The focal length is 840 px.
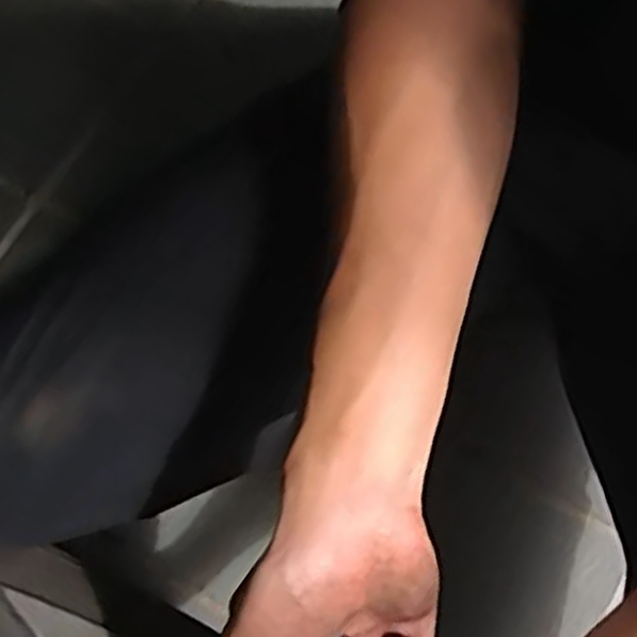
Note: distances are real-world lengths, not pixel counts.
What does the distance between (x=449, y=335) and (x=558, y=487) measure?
380mm

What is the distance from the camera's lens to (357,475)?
1.090ft

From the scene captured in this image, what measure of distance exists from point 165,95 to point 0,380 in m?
0.448

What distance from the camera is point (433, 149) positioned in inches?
13.21

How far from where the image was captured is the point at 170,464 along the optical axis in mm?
471

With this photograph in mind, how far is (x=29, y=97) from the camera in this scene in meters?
0.842

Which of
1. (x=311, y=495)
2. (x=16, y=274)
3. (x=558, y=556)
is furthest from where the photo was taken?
(x=16, y=274)

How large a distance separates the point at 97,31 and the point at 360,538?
68.5 cm

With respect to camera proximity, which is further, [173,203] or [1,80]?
[1,80]

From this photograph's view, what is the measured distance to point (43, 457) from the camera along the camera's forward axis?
45.2 centimetres

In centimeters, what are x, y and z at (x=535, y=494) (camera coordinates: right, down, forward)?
(17.8, 14.3, 68.1)

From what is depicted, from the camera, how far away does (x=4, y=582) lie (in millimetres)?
495

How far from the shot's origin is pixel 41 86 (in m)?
0.844

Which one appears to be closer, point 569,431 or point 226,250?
point 226,250

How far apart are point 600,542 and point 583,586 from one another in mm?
36

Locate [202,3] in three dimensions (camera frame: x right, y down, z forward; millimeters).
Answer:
(-117, -321, 846)

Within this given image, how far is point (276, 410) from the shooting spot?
0.487 meters

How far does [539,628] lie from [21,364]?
0.436 m

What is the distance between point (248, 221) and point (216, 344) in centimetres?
6.6

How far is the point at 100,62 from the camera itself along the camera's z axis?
84.4cm

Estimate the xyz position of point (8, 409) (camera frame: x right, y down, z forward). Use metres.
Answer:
(-0.154, 0.044, 0.452)

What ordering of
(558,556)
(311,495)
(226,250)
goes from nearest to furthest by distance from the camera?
1. (311,495)
2. (226,250)
3. (558,556)

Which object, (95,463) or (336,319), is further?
(95,463)
